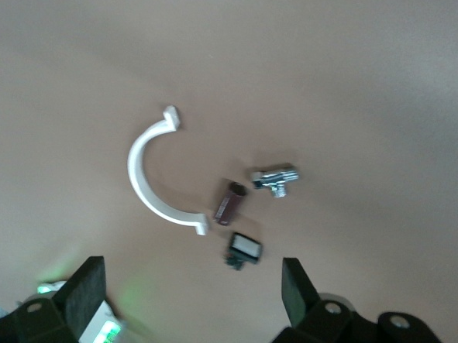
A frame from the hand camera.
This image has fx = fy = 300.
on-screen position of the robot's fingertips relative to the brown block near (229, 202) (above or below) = below
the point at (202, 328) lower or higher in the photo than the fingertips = lower
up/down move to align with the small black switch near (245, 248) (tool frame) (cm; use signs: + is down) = 10
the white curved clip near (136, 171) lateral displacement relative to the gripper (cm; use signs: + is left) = 10
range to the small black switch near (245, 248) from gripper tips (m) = 0.31
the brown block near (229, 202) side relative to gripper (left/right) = right
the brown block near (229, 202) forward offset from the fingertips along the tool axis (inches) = 10
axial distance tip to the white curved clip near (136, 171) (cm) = 29
